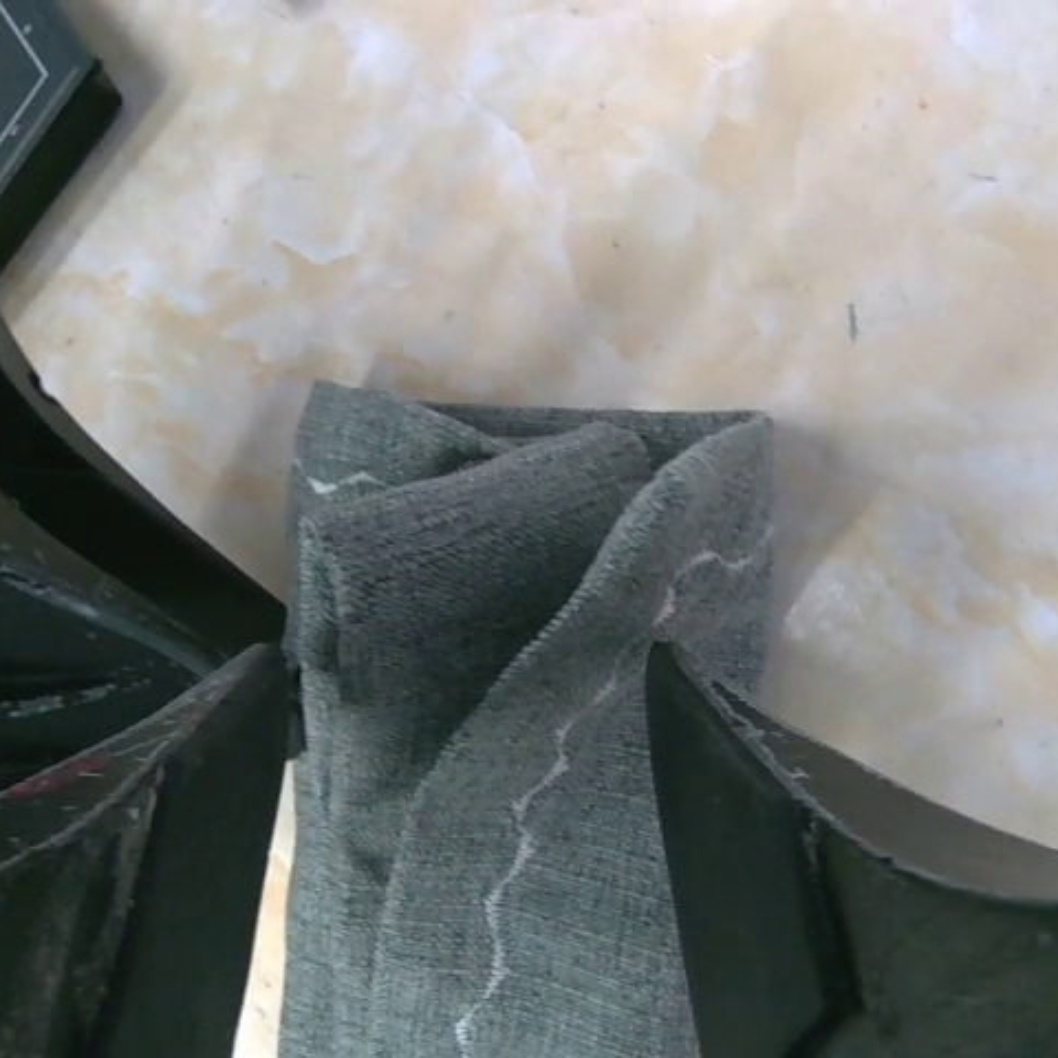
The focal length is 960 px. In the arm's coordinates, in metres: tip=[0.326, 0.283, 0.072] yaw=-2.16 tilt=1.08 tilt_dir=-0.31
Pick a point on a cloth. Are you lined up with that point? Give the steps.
Cloth: at (521, 541)
Where the gripper would land if lowered straight down: (497, 667)
Error right in the image ~ 0.006 m
Error up in the image ~ 0.021 m
Image right, in the arm's axes = (cos(yaw), sin(yaw)) = (cos(-2.16), sin(-2.16)) = (-0.556, -0.831)
Image up, in the arm's axes = (-sin(yaw), cos(yaw)) = (0.831, -0.556)
Move = error right * image right + error up * image up = 0.006 * (-0.556, -0.831) + 0.021 * (0.831, -0.556) = (0.014, -0.017) m
Target = tip + move = (0.326, 0.283) + (0.014, -0.017) = (0.340, 0.266) m
Distance to move = sqrt(0.014**2 + (-0.017)**2) = 0.022 m
Lined up (within 0.02 m)? 0.022 >= 0.02, so no
